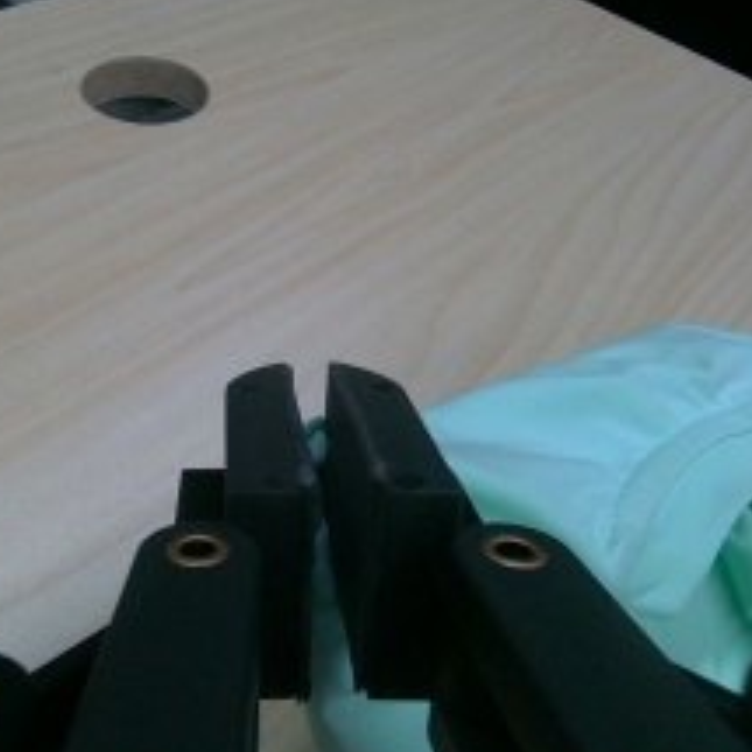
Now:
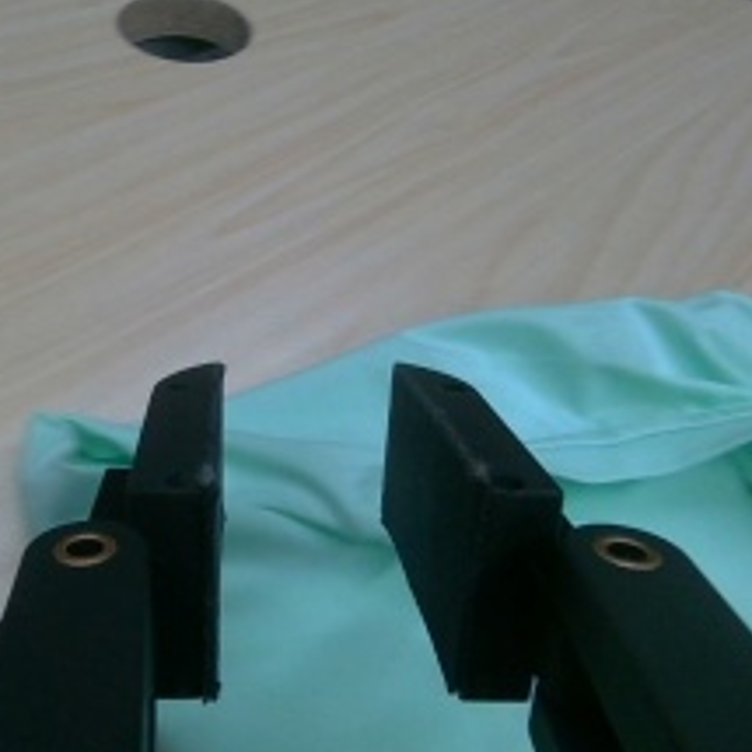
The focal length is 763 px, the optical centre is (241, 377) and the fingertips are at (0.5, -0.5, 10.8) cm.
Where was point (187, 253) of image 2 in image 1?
[153, 308]
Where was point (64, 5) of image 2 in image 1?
[31, 73]
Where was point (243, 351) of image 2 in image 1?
[208, 399]
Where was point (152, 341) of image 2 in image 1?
[122, 393]
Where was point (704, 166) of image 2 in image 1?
[635, 204]
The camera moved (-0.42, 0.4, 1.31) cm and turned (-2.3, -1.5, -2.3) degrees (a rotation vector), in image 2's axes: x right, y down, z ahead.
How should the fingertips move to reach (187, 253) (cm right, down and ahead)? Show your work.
Match in image 1: (153, 308)
Lens distortion: small
With the camera's turn undone = (153, 308) rotated by (2.3, 1.5, 2.3) degrees = (176, 274)
Shift in y = 274 − 253 = 21 px
Pixels from centre = 274 − 377 = -103 px
Depth = (focal length × move down − pixels from centre × move ahead) ÷ shift = (763 × 0.4 − (-103) × 1.31) ÷ 21 = (305.2 − (-134.93)) ÷ 21 = 440.13 ÷ 21 = 21.0 cm
Right of the camera = (x − centre x) × depth ÷ focal length = (187 − 241) × 21.0 ÷ 763 = -1.5 cm
Down from the camera = (y − centre y) × depth ÷ focal length = (253 − 377) × 21.0 ÷ 763 = -3.4 cm
Offset = (right, down, depth) − fingertips = (-1.5, -3.4, 21.0) − (0.5, -0.5, 10.8) = (-2.0, -2.9, 10.2) cm
Would closing now pinch that exact spot? no
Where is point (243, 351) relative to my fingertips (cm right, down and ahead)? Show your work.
Match in image 1: (208, 399)
Lens distortion: small
With the camera's turn undone = (208, 399) rotated by (2.3, 1.5, 2.3) degrees = (228, 367)
Shift in y = 367 − 351 = 16 px
Pixels from centre = 367 − 377 = -10 px
Depth = (focal length × move down − pixels from centre × move ahead) ÷ shift = (763 × 0.4 − (-10) × 1.31) ÷ 16 = (305.2 − (-13.1)) ÷ 16 = 318.3 ÷ 16 = 19.9 cm
Right of the camera = (x − centre x) × depth ÷ focal length = (243 − 241) × 19.9 ÷ 763 = 0.1 cm
Down from the camera = (y − centre y) × depth ÷ focal length = (351 − 377) × 19.9 ÷ 763 = -0.7 cm
Offset = (right, down, depth) − fingertips = (0.1, -0.7, 19.9) − (0.5, -0.5, 10.8) = (-0.4, -0.2, 9.1) cm
Would closing now pinch that exact spot? no
